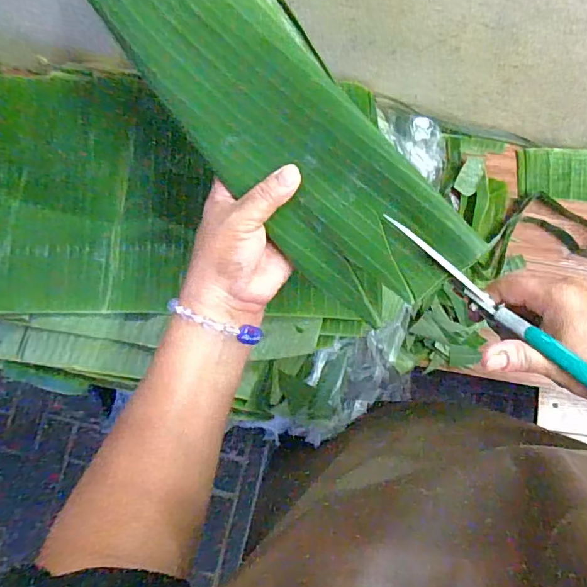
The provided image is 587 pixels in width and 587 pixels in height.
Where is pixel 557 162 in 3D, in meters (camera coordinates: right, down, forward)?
(0.345, -0.172, 0.553)

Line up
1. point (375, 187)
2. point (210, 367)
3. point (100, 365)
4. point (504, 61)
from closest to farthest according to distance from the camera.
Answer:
1. point (375, 187)
2. point (210, 367)
3. point (504, 61)
4. point (100, 365)

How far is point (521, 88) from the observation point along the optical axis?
47.4 centimetres

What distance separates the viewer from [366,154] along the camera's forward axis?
1.023 feet

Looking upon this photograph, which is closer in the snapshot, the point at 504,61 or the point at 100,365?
the point at 504,61

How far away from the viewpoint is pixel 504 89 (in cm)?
48.2

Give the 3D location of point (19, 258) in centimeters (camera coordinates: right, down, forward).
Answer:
(-29.3, -4.1, 56.4)

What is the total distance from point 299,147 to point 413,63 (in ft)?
0.808

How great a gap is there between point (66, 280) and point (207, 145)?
290 millimetres

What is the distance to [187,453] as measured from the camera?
34.0cm

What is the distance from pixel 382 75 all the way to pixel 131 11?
286mm

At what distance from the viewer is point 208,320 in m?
0.339

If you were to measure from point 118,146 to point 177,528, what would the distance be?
0.424 m

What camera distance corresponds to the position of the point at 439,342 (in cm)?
54.2

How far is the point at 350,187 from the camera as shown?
323 mm

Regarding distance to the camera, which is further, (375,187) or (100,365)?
(100,365)

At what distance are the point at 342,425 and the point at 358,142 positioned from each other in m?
0.295

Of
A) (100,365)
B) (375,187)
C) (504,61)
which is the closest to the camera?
(375,187)

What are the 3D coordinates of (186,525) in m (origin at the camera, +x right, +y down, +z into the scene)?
(-0.068, 0.155, 0.337)

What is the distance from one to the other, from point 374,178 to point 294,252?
0.268ft

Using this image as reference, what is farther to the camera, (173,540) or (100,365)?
(100,365)

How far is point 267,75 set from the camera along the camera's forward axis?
32.0 cm

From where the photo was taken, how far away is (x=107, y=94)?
0.580m
